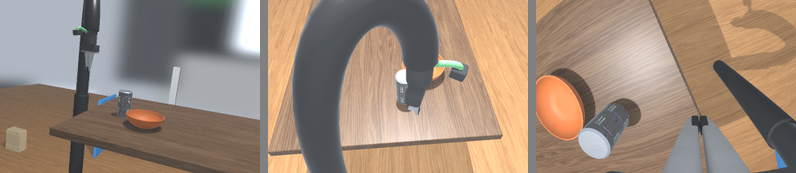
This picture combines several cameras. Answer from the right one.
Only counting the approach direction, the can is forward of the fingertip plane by 3 inches.
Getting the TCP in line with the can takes 6 inches left and 3 inches down.
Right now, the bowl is 16 inches from the gripper tips.
